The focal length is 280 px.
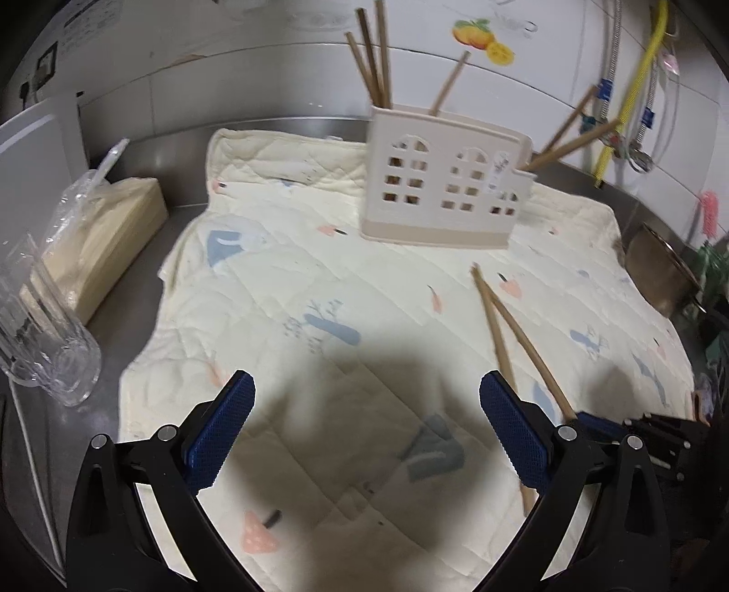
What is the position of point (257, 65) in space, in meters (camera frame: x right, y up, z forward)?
(-0.143, 0.300, 0.254)

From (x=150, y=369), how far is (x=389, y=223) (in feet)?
0.853

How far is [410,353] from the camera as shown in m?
0.203

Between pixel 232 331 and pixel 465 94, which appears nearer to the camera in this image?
pixel 232 331

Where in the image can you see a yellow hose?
(633, 86)

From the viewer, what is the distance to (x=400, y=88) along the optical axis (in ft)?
0.984

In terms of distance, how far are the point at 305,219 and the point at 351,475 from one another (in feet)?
0.875

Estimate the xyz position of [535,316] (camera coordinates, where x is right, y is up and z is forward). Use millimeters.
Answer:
(166, -22, 241)

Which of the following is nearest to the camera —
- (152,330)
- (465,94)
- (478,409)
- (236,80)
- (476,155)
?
(478,409)

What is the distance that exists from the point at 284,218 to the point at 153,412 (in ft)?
0.806

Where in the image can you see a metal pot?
(660, 273)

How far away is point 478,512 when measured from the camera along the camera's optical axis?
11.9 centimetres

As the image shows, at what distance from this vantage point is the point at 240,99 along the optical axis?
28.5cm

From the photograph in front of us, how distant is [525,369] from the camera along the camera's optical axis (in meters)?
0.195

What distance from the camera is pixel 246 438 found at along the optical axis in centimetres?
14.2

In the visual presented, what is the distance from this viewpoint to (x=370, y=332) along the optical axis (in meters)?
0.213

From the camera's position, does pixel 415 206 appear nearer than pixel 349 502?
No

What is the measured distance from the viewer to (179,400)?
145 millimetres

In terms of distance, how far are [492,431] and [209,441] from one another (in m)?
0.169

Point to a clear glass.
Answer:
(40,332)
